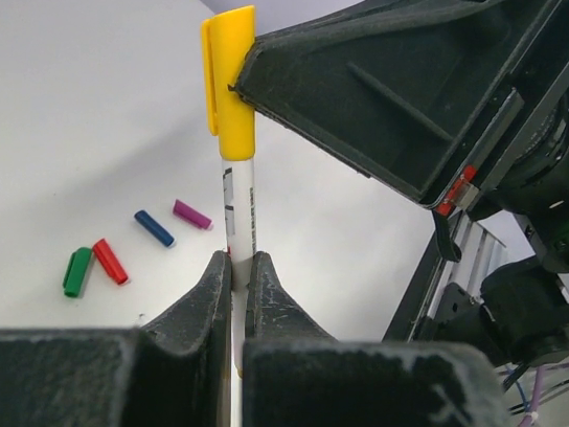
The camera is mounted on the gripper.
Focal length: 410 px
| extra depth of the spot at (467, 84) over the yellow pen cap at (229, 83) (m) | 0.030 |
| the white pen at (239, 207) z distance from camera (m) | 0.126 |
| sensor-to-spot at (18, 96) distance (m) | 0.393 |
| the spot at (295, 329) z-depth (m) | 0.082 |
| Distance (the yellow pen cap at (229, 83), the spot at (472, 254)) (m) | 0.606 |
